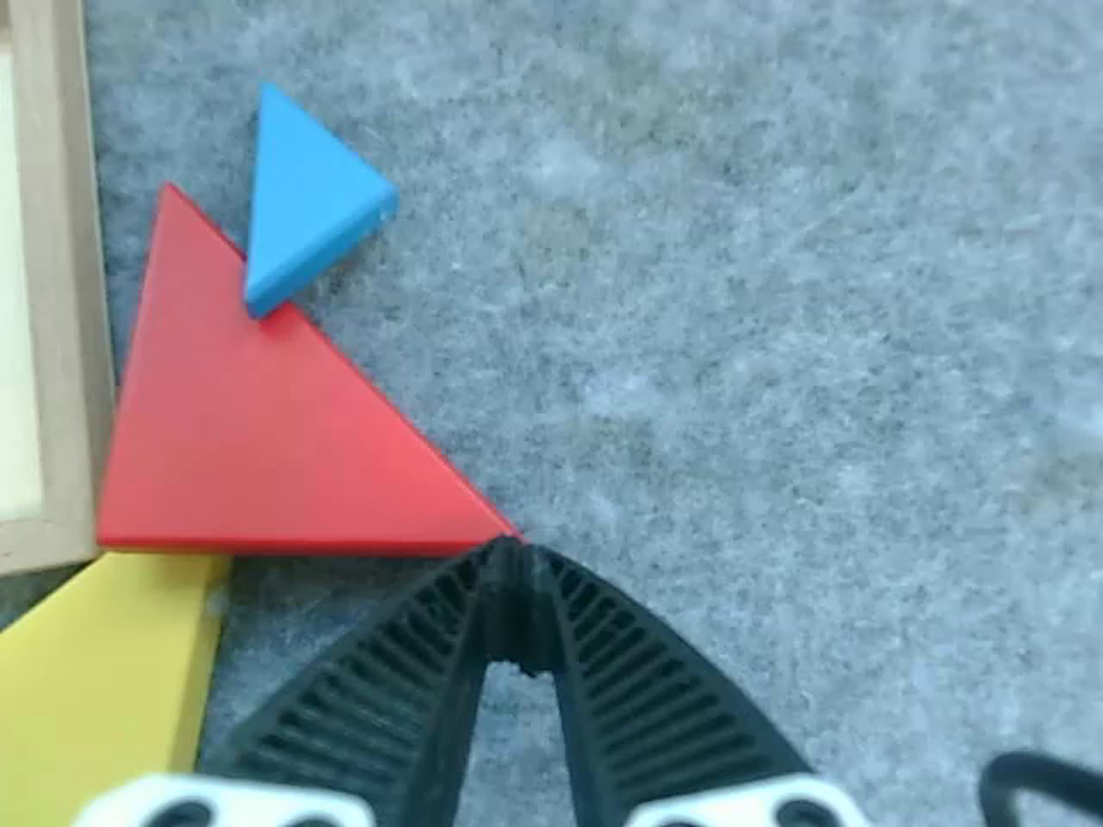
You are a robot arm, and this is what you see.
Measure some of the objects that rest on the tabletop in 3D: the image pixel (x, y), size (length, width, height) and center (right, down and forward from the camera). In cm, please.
1. red triangle block: [233, 429], [8.2, 4.4, 1.9], [-5.2, 0.5, 13.3] cm

